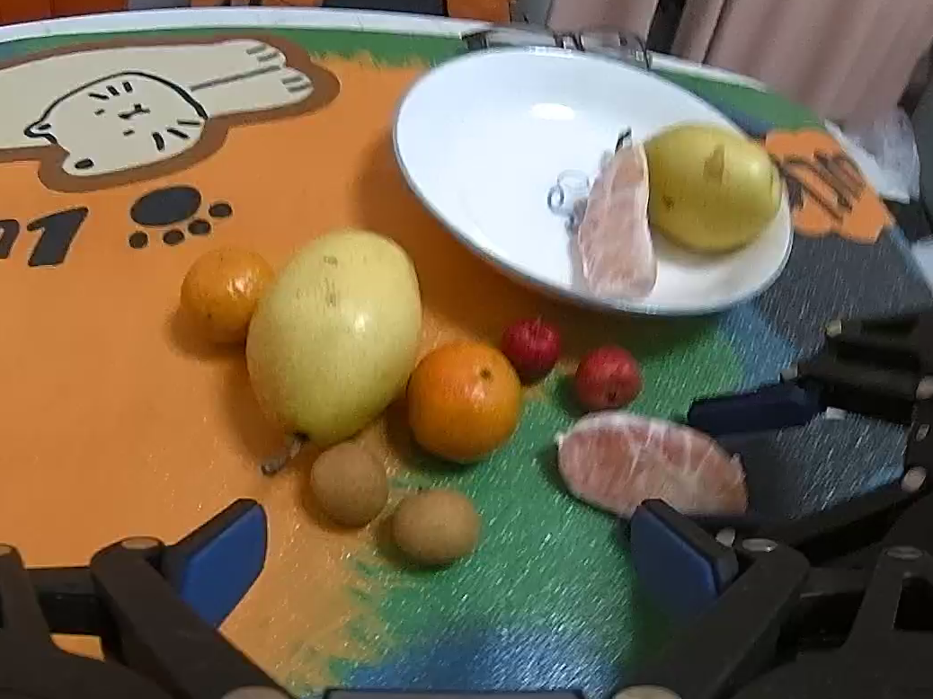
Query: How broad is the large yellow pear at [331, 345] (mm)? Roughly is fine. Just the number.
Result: 73
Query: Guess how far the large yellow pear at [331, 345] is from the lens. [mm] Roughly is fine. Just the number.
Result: 207
